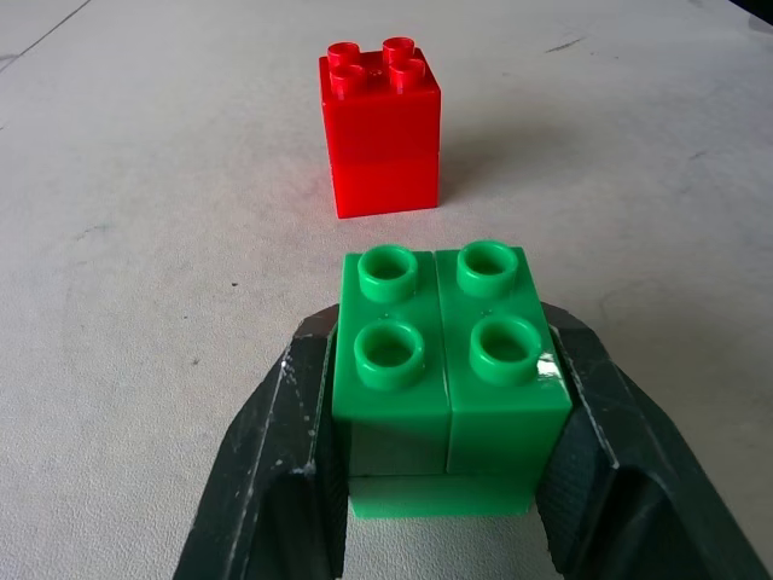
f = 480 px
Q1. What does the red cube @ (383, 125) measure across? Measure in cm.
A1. 3.6

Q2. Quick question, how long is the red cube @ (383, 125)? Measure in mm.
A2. 53

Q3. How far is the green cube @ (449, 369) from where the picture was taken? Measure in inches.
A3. 2.7

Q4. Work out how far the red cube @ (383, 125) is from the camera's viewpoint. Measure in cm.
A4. 14.7

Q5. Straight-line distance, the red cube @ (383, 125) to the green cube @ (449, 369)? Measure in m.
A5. 0.101

